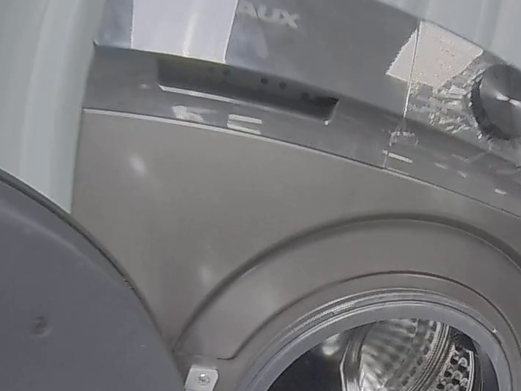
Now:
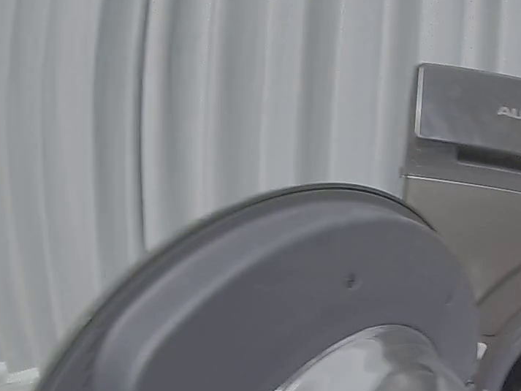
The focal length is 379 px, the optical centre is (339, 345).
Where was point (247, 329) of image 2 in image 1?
out of view
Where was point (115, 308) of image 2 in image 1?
out of view
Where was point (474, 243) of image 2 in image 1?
[186, 216]
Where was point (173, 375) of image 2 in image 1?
out of view
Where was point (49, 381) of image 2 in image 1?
out of view
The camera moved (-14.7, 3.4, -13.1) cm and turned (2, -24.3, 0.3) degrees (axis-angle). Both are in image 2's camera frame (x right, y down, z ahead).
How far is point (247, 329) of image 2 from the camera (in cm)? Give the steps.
Match in image 1: out of view, so can't triangulate
Depth by eye ≈ 16.4 cm
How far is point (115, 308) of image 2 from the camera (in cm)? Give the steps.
Match in image 1: out of view, so can't triangulate
Depth by eye ≈ 13.8 cm
